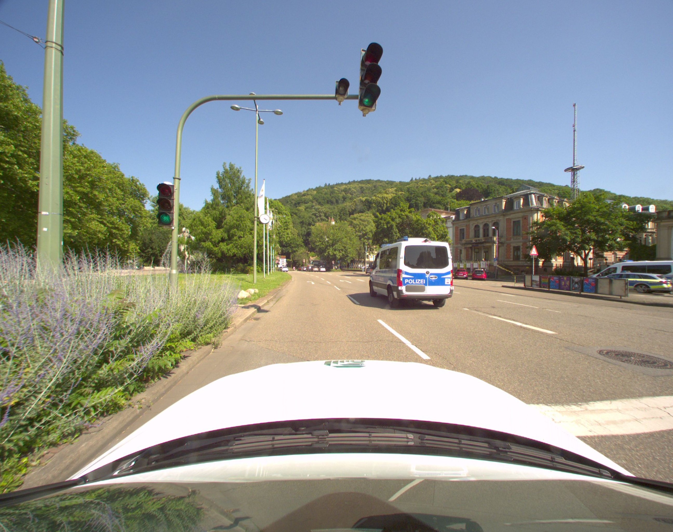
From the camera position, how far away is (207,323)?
4755mm

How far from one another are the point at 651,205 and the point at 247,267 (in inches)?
3816

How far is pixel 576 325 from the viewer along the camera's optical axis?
649 cm

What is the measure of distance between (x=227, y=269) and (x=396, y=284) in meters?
34.3

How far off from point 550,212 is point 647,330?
33002 mm

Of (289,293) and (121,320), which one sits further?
(289,293)

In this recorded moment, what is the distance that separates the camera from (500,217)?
1696 inches

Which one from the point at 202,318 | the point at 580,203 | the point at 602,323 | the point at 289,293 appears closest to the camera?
the point at 202,318

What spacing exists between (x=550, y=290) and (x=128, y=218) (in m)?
64.2

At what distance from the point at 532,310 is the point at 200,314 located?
1005 cm

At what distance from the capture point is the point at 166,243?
59501 mm

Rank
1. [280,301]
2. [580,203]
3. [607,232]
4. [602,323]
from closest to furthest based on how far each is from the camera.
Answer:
1. [602,323]
2. [280,301]
3. [607,232]
4. [580,203]

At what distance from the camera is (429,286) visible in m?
8.11

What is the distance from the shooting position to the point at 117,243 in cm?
3870

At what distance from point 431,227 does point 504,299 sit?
926 inches

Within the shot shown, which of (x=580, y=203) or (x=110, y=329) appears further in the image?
(x=580, y=203)

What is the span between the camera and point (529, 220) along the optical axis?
130 ft

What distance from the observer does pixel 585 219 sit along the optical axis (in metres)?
28.5

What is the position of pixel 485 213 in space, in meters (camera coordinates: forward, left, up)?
(46.00, -26.38, 9.20)

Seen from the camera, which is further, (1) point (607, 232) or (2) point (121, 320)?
(1) point (607, 232)

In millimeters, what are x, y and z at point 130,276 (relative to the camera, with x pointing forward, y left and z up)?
(5456, 4553, -250)

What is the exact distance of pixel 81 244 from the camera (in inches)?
1086

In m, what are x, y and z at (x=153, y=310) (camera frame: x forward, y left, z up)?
(3.44, 2.56, -0.62)
